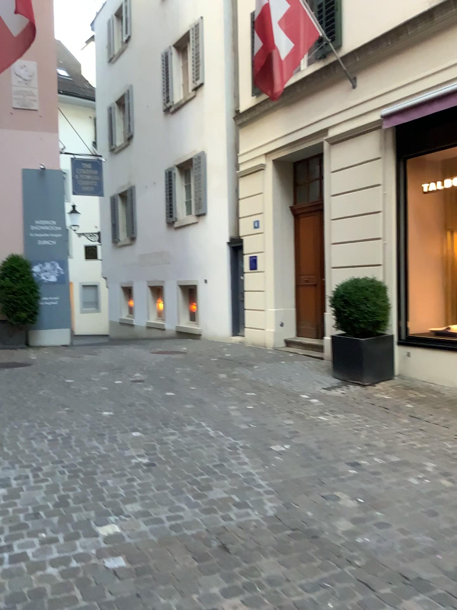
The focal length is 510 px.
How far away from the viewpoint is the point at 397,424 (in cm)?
493

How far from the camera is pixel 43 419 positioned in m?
4.61

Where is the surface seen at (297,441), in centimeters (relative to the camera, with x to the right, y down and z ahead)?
(59, 120, 429)

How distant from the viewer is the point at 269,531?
270cm

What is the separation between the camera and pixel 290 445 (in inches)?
164

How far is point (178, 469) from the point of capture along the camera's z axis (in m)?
3.52

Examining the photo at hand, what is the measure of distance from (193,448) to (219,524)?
48.9 inches

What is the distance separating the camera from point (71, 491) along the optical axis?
307 centimetres

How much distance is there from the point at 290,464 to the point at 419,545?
1216mm

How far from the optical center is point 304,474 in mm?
3547

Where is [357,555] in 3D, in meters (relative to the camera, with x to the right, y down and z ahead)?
(0.64, 1.27, 2.50)

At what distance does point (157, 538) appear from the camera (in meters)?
2.58

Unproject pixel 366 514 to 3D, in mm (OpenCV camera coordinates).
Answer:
(810, 1258, 2955)

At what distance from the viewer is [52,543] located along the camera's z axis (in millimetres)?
2471
